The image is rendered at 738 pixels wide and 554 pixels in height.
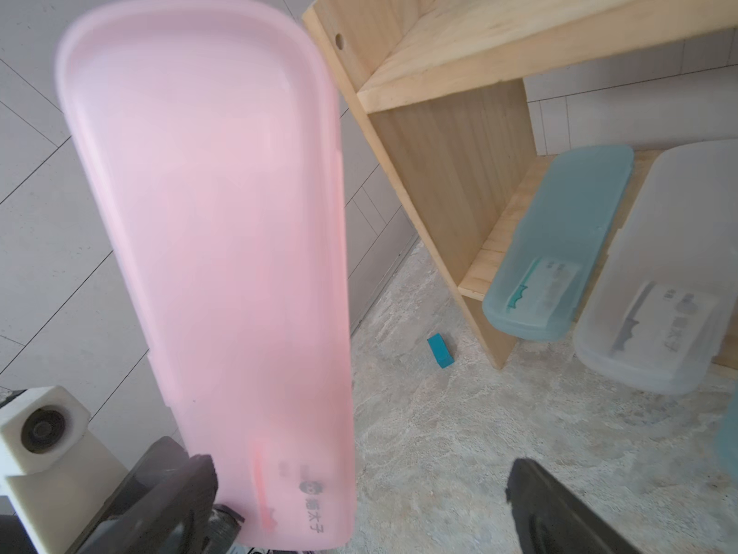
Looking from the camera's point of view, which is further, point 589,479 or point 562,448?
point 562,448

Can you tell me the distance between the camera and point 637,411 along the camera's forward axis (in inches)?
15.10

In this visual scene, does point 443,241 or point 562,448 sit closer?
point 443,241

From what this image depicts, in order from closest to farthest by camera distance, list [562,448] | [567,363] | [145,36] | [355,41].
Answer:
[145,36] → [355,41] → [562,448] → [567,363]

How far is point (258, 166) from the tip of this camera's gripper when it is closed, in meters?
0.092

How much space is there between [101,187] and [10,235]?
1.638 ft

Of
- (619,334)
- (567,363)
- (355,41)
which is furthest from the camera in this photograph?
(567,363)

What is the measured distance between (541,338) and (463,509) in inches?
11.19

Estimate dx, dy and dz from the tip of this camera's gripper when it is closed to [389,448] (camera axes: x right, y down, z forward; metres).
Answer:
(0.037, 0.220, 0.428)

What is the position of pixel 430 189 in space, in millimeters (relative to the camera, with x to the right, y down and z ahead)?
(56, -73, 292)

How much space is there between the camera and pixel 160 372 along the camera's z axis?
12.4 cm

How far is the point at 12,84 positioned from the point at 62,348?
33.2 cm

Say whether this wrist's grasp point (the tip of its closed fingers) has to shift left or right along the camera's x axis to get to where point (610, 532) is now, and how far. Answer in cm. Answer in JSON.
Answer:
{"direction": "right", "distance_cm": 5.3}

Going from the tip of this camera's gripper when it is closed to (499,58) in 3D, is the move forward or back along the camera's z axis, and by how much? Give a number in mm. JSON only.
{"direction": "forward", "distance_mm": 60}

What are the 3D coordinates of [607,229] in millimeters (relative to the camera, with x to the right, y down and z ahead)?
(215, -39, 290)

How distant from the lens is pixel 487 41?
15.8 cm

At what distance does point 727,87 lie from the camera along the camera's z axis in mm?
360

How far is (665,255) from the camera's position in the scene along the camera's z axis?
0.818ft

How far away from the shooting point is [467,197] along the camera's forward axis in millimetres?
333

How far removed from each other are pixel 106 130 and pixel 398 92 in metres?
0.159

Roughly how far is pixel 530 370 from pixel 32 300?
0.732 meters

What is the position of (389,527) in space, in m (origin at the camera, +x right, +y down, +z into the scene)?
(0.031, 0.353, 0.452)

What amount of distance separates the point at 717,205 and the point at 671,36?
0.715 ft

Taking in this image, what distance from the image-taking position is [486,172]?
34.5cm

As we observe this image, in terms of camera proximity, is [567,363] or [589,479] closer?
[589,479]

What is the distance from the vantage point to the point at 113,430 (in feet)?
1.692

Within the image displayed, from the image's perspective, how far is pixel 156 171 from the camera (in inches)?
3.67
